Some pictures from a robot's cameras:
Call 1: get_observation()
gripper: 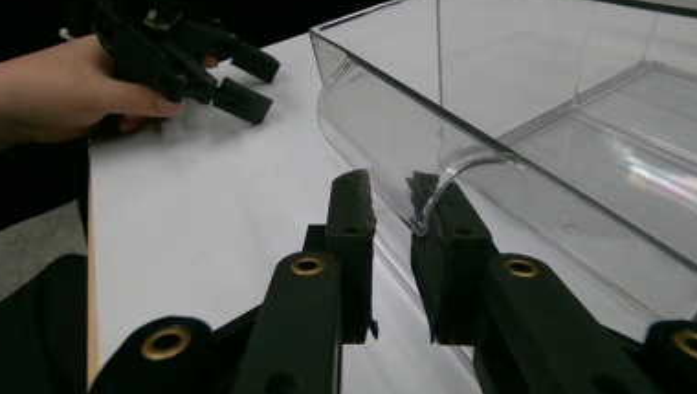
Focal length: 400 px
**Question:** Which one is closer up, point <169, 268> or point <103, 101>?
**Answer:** Point <169, 268>

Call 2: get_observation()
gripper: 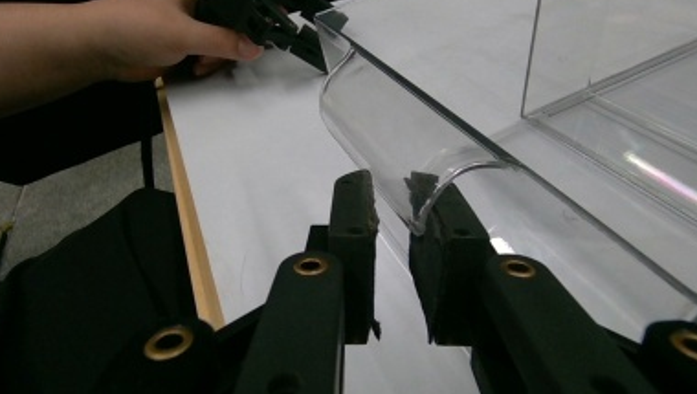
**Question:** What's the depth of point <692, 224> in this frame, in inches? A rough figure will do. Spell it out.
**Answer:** Seven inches

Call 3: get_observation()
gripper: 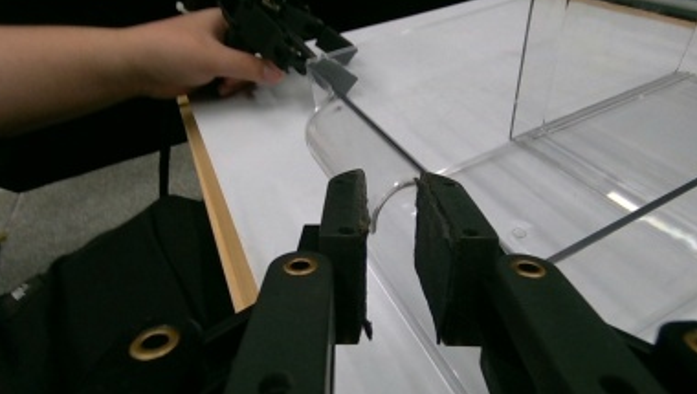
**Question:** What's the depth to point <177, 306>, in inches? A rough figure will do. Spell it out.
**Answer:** Eleven inches

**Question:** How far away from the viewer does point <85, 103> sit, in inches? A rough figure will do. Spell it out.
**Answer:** Fourteen inches

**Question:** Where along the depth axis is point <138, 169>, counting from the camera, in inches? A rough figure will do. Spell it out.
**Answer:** Fifty-seven inches

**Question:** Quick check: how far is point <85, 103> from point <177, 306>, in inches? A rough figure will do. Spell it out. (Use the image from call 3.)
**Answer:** Eight inches

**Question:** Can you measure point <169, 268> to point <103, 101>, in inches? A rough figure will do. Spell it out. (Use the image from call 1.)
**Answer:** Six inches

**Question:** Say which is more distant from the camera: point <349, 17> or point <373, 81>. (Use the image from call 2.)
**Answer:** Point <349, 17>

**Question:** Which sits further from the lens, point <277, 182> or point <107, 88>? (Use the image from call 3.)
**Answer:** Point <107, 88>

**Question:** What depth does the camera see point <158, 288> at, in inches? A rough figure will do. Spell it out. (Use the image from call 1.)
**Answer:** Eight inches

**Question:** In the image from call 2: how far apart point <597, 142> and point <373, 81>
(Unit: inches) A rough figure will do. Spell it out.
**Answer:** Six inches

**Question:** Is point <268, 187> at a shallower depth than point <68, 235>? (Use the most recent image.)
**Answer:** Yes

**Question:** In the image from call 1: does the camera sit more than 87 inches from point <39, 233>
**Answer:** No

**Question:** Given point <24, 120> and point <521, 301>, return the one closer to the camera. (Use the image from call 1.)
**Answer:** Point <521, 301>

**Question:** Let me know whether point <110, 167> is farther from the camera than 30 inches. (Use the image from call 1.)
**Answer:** No

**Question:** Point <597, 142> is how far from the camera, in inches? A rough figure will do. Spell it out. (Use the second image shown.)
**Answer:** Nine inches

